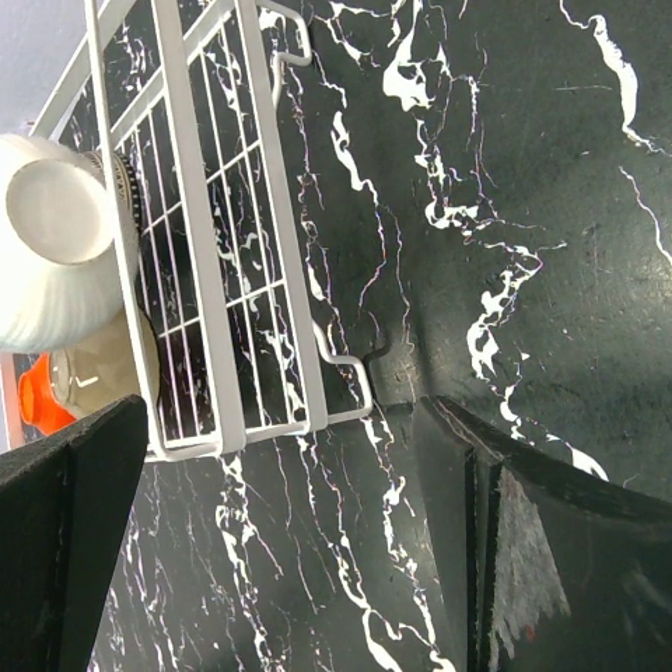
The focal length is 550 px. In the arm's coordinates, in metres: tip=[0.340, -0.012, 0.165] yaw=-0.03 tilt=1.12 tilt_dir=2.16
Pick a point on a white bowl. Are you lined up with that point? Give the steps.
White bowl: at (9, 216)
Spot straight below the gripper: (542, 367)
Offset right in the picture ≈ -0.166 m
Offset up in the picture ≈ 0.067 m
Picture right, in the arm's axes = (cos(yaw), sin(yaw)) = (cos(-0.03), sin(-0.03)) = (1.000, -0.030)
Picture up, in the arm's axes = (-sin(yaw), cos(yaw)) = (0.030, 1.000)
Move = offset right · picture right + offset up · picture up = -0.166 · (1.000, -0.030) + 0.067 · (0.030, 1.000) = (-0.164, 0.072) m
New position = tip + move = (0.340, -0.012) + (-0.164, 0.072) = (0.176, 0.060) m
Distance to move = √((-0.164)² + 0.072²) = 0.179 m
Lined up (within 0.02 m)? 0.179 ≥ 0.02, so no
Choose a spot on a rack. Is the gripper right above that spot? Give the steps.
Rack: at (220, 287)
Spot straight below the gripper: (542, 367)
Offset right in the picture ≈ -0.108 m
Offset up in the picture ≈ 0.036 m
Picture right, in the arm's axes = (cos(yaw), sin(yaw)) = (cos(-0.03), sin(-0.03)) = (1.000, -0.030)
Picture up, in the arm's axes = (-sin(yaw), cos(yaw)) = (0.030, 1.000)
Move = offset right · picture right + offset up · picture up = -0.108 · (1.000, -0.030) + 0.036 · (0.030, 1.000) = (-0.107, 0.039) m
New position = tip + move = (0.340, -0.012) + (-0.107, 0.039) = (0.233, 0.027) m
Distance to move = √((-0.107)² + 0.039²) = 0.114 m
Lined up (within 0.02 m)? 0.114 ≥ 0.02, so no
